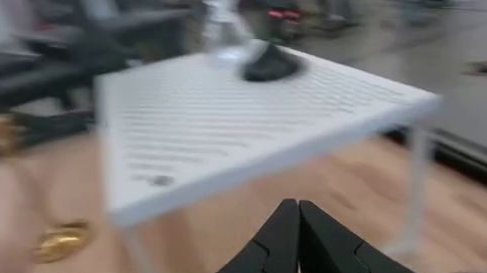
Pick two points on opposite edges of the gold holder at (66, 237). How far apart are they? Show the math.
True size ~ 16.9 cm
Edges: (0, 114), (68, 256)
Size in pixels = sqrt((68 - 0)**2 + (256 - 114)**2) = 157 px
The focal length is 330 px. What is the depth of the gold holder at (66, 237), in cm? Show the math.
Depth = focal length * true size / size in pixels = 330 * 16.9 / 157 = 35.5 cm
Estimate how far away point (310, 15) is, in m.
4.461
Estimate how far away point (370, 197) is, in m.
0.392
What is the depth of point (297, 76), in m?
0.326
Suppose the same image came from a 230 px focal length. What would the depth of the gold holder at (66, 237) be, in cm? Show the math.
Depth = focal length * true size / size in pixels = 230 * 16.9 / 157 = 24.8 cm
